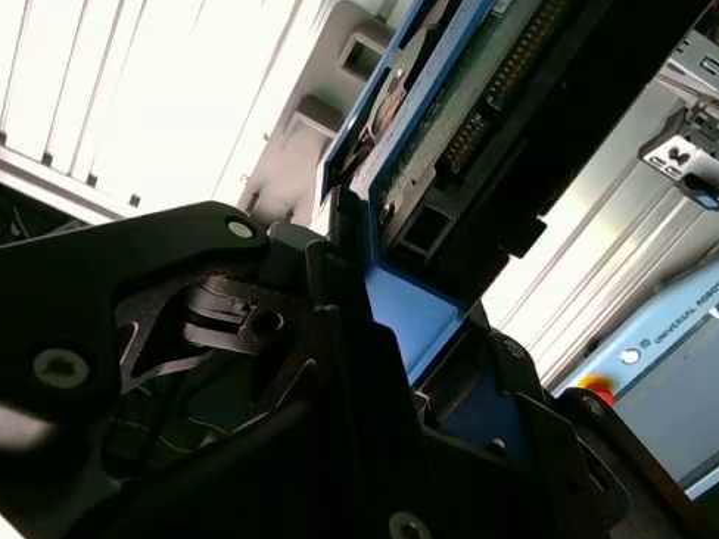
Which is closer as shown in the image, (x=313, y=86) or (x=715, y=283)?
(x=313, y=86)

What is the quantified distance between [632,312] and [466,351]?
48.2cm

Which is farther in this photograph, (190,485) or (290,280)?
(290,280)

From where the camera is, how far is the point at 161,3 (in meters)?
0.44

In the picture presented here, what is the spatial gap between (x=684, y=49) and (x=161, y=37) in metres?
0.36

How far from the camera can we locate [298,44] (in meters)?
0.45

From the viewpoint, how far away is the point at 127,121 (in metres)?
0.48

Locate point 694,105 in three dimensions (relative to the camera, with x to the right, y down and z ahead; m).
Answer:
(0.194, -0.095, 0.342)

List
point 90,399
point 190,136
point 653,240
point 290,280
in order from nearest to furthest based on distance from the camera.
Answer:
point 90,399
point 290,280
point 190,136
point 653,240

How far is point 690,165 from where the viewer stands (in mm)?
354

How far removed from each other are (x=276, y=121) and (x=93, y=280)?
41.6cm

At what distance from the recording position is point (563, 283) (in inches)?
21.35

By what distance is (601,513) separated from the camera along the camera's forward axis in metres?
0.09

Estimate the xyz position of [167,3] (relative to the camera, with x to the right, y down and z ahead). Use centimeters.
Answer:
(-14.3, -19.8, 43.8)

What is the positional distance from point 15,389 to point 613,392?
1.891 ft

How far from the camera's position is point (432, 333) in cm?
13.4

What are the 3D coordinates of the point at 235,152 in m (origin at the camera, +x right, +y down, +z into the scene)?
(-0.104, -0.098, 0.493)

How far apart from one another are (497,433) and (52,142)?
1.644 feet

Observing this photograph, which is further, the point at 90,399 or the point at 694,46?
the point at 694,46

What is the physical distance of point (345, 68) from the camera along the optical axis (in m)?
0.41

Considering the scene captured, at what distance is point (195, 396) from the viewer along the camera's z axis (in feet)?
5.16

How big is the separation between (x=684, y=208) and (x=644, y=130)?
0.08 meters

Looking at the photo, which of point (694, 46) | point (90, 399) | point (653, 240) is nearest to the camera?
point (90, 399)
